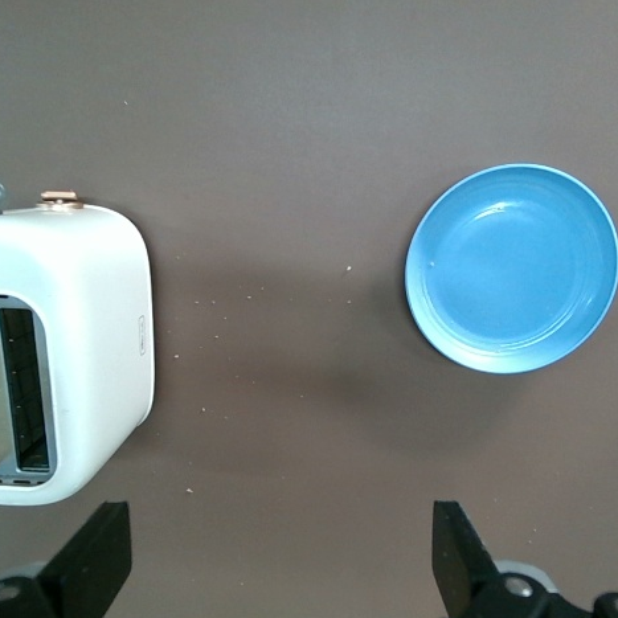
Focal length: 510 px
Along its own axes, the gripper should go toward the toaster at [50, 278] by 17 cm left and 7 cm up.
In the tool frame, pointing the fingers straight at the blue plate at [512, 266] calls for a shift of 20 cm right and 8 cm up.
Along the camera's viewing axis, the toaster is 35 cm out.
